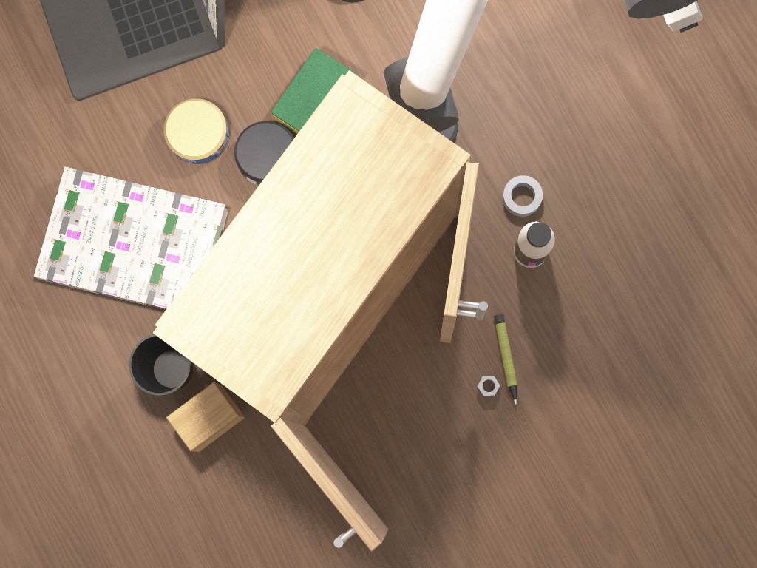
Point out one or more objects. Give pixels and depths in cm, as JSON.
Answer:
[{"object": "sponge", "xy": [307, 90], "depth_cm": 172.3}, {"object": "can", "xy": [260, 149], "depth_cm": 171.2}]

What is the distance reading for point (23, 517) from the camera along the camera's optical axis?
168.8 centimetres

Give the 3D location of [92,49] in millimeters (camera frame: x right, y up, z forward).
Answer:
(-394, 323, 1763)

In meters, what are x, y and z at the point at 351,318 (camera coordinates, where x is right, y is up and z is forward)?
(-0.030, -0.038, 1.406)

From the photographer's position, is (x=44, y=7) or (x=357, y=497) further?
(x=44, y=7)

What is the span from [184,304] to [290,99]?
16.73 inches

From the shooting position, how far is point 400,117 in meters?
1.430

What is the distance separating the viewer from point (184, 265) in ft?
5.564

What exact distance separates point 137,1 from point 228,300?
22.49 inches

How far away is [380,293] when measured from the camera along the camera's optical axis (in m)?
1.698

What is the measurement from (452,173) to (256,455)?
50.5 centimetres

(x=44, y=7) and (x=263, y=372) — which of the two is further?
(x=44, y=7)

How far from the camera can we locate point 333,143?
1.429 meters

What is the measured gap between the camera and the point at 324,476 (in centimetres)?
137.8

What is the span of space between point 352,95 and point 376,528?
0.494 metres

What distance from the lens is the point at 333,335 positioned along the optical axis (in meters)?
1.399

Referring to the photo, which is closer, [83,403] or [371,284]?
[371,284]

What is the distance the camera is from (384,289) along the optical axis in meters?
1.699
